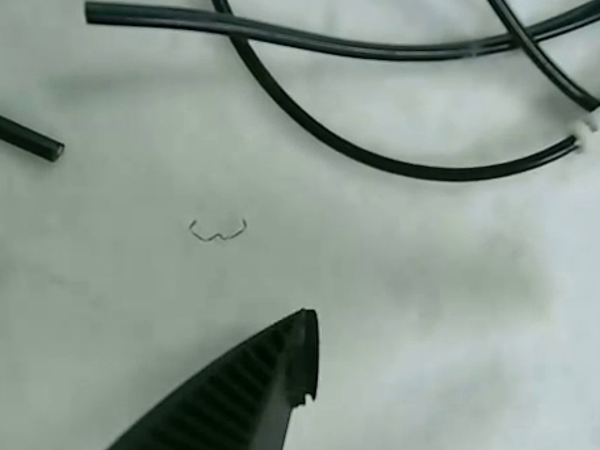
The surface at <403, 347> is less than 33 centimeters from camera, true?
yes
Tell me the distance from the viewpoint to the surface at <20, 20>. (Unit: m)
0.138 meters
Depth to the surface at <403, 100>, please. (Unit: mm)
133 millimeters
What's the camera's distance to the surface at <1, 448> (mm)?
138 millimeters
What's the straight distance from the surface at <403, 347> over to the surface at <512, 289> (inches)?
1.1 inches
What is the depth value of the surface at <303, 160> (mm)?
135 millimeters
